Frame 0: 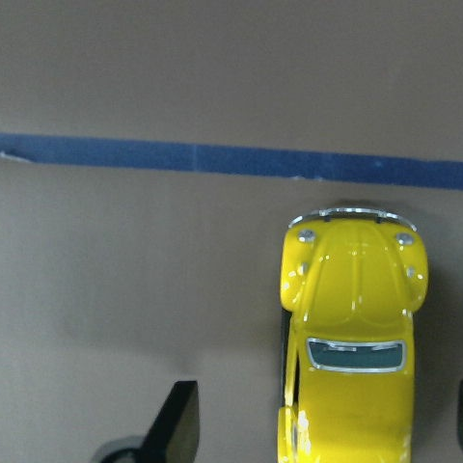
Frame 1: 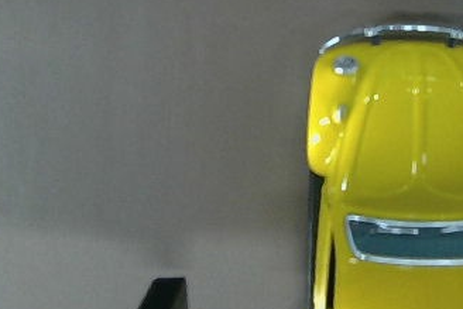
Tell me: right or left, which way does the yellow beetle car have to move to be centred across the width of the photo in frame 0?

left

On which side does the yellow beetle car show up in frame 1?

right

